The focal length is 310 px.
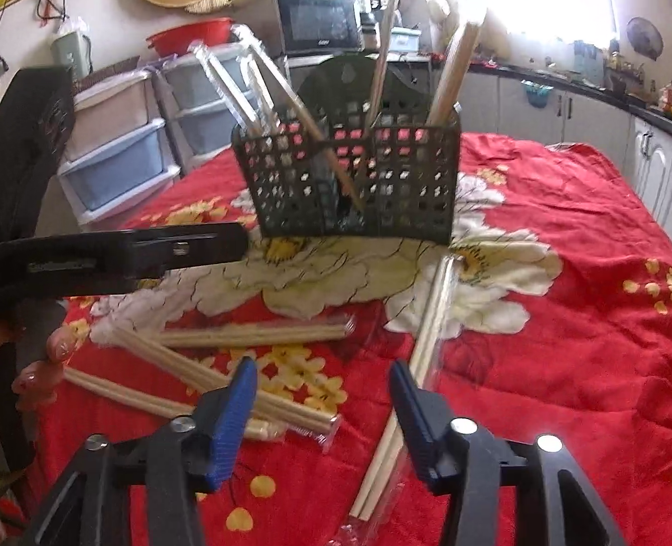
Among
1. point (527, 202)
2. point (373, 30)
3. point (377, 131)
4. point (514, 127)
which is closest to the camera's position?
point (377, 131)

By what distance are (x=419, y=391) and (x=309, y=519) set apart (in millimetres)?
79

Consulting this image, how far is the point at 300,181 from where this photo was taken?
0.24 m

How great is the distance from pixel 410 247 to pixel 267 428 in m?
0.17

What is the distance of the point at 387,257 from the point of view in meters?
0.23

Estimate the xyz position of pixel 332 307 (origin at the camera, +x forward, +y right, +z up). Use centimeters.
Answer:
(20.7, -0.2, -2.3)

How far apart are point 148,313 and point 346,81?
266 mm

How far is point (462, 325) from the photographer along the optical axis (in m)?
0.18

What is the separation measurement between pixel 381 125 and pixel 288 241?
12.4 cm

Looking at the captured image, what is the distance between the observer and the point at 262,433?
13.5 cm

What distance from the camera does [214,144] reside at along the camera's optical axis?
869 mm

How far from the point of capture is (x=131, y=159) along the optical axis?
68.2cm

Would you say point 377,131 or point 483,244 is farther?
point 483,244

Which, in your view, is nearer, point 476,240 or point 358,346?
point 358,346

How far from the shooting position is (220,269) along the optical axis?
0.848 ft

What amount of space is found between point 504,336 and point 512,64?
2353 millimetres

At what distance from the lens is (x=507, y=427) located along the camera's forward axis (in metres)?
0.12

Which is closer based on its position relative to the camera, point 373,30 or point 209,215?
point 209,215

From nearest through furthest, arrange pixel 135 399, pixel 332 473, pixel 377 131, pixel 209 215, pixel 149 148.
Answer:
1. pixel 332 473
2. pixel 135 399
3. pixel 377 131
4. pixel 209 215
5. pixel 149 148

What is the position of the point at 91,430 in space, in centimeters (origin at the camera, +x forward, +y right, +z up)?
(13.4, -16.0, -10.1)

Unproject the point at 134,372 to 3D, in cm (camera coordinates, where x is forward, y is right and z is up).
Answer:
(17.3, -14.0, -6.8)

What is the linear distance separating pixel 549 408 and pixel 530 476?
97 millimetres

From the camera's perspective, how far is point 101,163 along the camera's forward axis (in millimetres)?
612
